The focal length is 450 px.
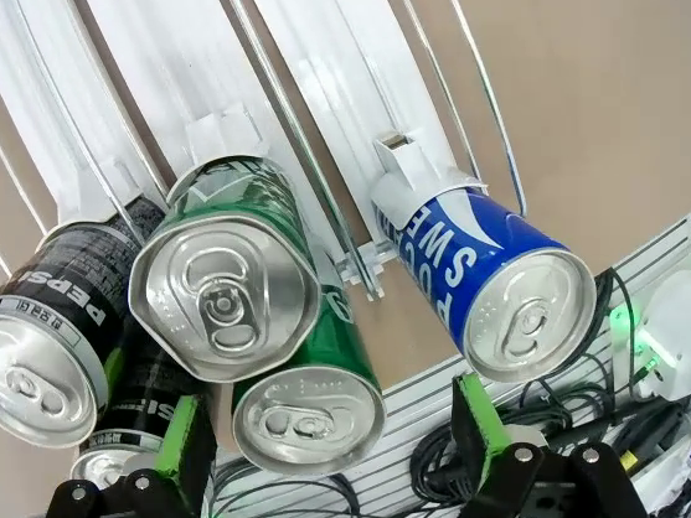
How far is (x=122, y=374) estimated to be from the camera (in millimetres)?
146

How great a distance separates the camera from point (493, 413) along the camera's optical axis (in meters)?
0.12

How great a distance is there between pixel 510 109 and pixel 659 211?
0.17m

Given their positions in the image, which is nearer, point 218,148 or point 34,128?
point 218,148

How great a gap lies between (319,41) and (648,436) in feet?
2.67

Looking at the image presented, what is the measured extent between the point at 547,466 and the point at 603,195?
25.9 cm

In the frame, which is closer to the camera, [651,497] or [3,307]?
[3,307]

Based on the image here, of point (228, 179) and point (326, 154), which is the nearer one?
point (228, 179)

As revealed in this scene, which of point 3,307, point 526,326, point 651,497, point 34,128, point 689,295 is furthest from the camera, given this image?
point 651,497

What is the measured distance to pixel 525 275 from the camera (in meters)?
0.13

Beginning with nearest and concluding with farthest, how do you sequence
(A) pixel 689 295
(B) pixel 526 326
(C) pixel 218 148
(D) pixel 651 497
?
(B) pixel 526 326 → (C) pixel 218 148 → (A) pixel 689 295 → (D) pixel 651 497

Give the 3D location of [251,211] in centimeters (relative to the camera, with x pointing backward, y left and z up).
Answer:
(-11.2, 2.4, 1.2)

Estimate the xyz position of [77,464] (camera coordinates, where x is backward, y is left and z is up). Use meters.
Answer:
(-0.127, 0.094, -0.073)

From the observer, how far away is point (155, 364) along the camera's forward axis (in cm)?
16.5

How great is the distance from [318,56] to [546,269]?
160 millimetres

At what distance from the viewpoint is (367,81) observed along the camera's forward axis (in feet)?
0.75

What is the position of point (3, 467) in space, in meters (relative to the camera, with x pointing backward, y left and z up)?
(-0.299, 0.321, -0.197)

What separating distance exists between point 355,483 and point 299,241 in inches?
21.41

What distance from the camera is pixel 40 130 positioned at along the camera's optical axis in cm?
20.5

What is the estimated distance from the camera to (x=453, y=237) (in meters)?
0.16

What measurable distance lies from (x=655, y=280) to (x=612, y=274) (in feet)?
0.34

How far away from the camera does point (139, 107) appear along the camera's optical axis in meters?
0.21

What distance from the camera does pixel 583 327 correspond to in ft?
0.48
